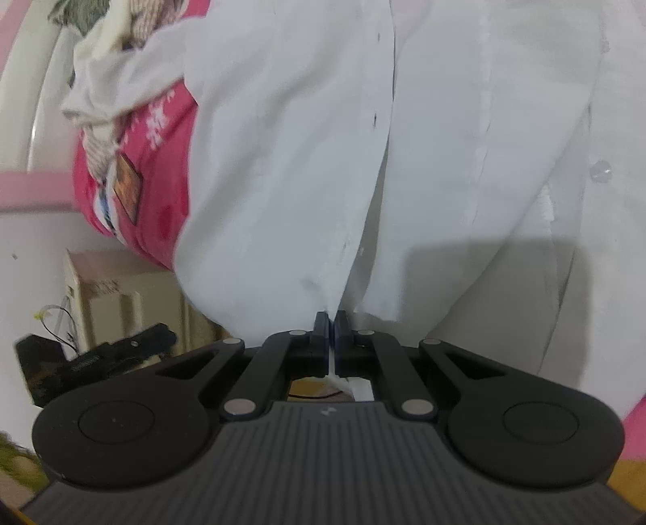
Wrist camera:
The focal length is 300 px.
(1) What's the range from the camera to the cardboard box near column 116, row 295?
a. 62 cm b. 41 cm c. 144 cm d. 95 cm
Solution: a
(2) What's the range from the camera to the white button-up shirt near column 291, row 170?
a. 9 cm b. 17 cm
Solution: b
(3) What's the range from the camera to the spot at column 442, row 433?
a. 5 cm b. 18 cm c. 9 cm d. 2 cm
Solution: a
(4) What's the range from the camera to the spot at column 478, row 237?
a. 12 cm b. 6 cm
Solution: a
(5) What's the range from the camera to the spot at column 284, row 307?
a. 119 cm b. 33 cm c. 63 cm d. 17 cm
Solution: d
(6) What's the range from the camera to the spot at column 232, row 393?
a. 4 cm b. 6 cm c. 17 cm d. 10 cm
Solution: b
